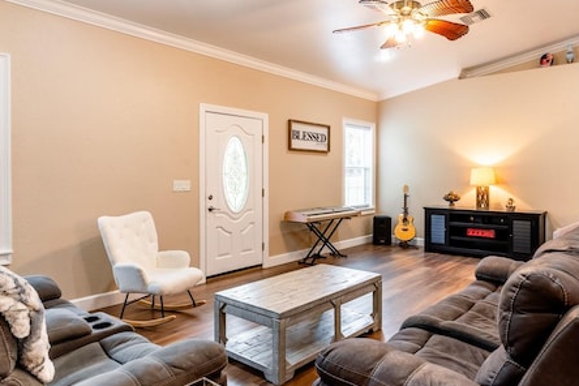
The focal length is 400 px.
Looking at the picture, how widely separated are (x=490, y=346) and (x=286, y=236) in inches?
158

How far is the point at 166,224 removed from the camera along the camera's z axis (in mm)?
4447

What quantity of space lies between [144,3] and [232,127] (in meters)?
1.75

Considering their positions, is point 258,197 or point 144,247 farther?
point 258,197

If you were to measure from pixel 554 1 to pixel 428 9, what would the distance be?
2.31 meters

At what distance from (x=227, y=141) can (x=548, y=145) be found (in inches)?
174

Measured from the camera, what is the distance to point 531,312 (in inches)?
47.2

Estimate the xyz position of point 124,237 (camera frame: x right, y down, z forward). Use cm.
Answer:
(-144, 38, 379)

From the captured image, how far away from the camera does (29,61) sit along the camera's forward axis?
137 inches

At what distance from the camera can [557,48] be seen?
17.4 feet

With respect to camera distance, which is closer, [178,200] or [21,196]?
[21,196]

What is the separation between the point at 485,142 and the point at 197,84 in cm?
430

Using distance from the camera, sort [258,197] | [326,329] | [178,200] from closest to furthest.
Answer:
[326,329] < [178,200] < [258,197]

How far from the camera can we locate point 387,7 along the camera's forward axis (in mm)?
2880

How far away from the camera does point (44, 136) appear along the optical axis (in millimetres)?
3595

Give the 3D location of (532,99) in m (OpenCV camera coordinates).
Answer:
(3.51, -1.34, 5.37)

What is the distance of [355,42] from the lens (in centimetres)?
462

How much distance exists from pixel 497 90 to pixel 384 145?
83.3 inches

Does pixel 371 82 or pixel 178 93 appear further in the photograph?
pixel 371 82

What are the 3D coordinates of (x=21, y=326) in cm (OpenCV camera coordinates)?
(-76, 38, 128)

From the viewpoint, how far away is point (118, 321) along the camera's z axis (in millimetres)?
2466

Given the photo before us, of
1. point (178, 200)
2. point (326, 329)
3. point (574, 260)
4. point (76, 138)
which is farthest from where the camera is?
point (178, 200)

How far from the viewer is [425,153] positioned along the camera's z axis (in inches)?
258
